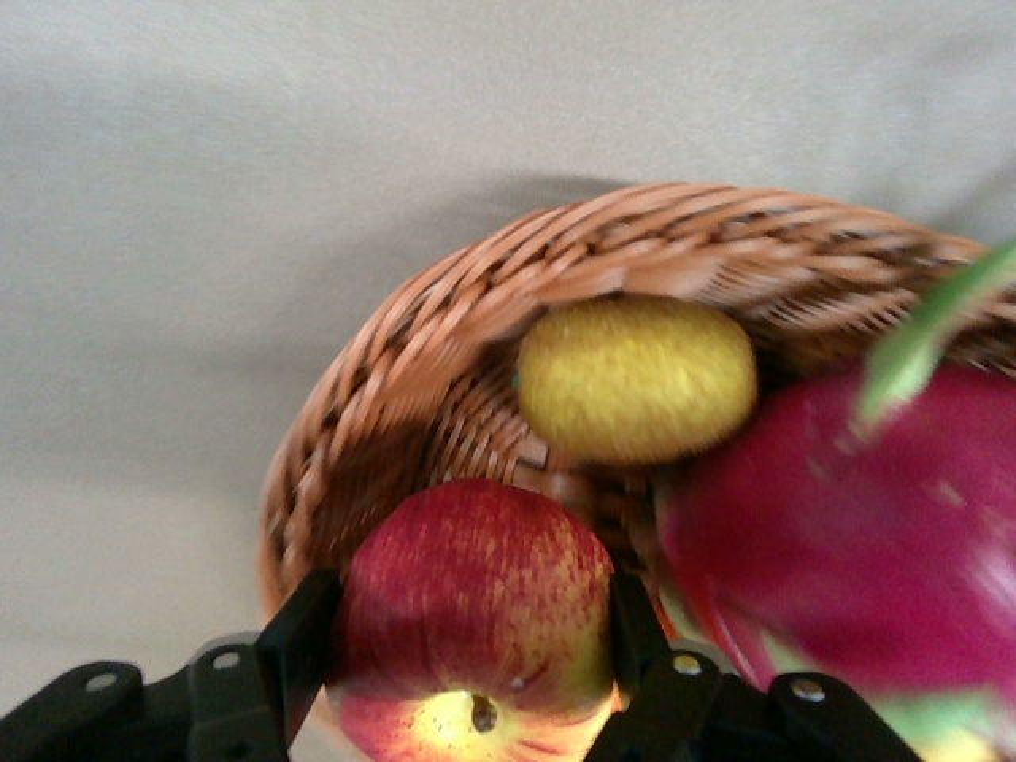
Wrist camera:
(1) Kindly provide the distance between the small yellow-green fruit at <635, 380> and the red apple at <478, 604>. [inches] Format: JSON
Solution: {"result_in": 2.6}
(2) longest dimension the small yellow-green fruit at <635, 380>
[inches] Format: JSON
Solution: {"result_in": 2.6}
(3) What width must the gripper clear to close on the small yellow-green fruit at <635, 380> in inches? Format: JSON
Solution: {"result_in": 1.8}
